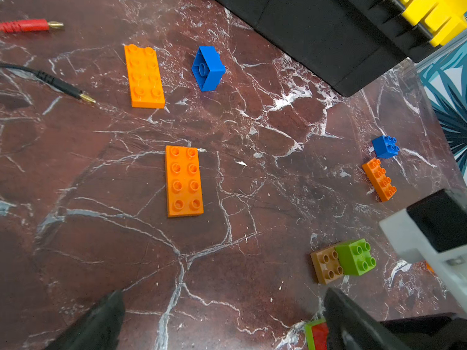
Before I pick it up, is the lime green brick at (357, 261) wider than 2 inches? (Y/N) -> N
